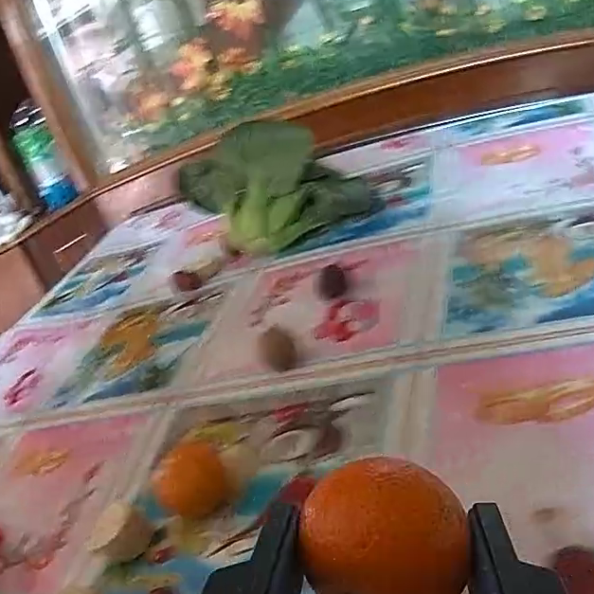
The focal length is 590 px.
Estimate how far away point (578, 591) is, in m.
0.156
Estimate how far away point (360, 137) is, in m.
1.196
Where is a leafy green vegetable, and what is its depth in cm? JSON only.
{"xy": [261, 177], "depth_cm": 40.7}
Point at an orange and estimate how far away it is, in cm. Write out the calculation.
Position in the image: (382, 528)
Opposite edges: (298, 542), (468, 542)
Apparent size = 468 - 298 = 170 px
Physical size: about 3.2 cm
Distance = focal length * physical size / apparent size = 590 * 3.2 / 170 = 11.1 cm
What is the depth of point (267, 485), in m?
0.235
